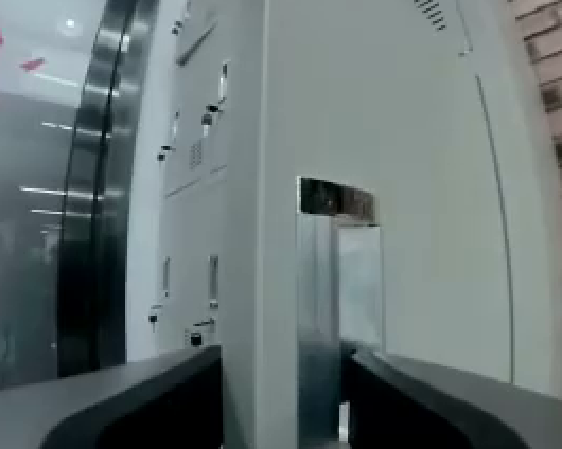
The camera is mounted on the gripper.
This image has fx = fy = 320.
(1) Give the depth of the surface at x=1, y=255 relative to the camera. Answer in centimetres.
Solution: The depth is 80.7 centimetres.
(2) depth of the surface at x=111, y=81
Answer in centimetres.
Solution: Looks like 101.7 centimetres.
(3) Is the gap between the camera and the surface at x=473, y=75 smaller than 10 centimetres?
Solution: No.
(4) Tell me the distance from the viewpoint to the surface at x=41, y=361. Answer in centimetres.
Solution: Its depth is about 83.0 centimetres.
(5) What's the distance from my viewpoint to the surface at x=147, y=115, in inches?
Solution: About 35.8 inches from the camera.
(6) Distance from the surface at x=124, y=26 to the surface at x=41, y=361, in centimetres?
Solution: I'd say 120.6 centimetres.
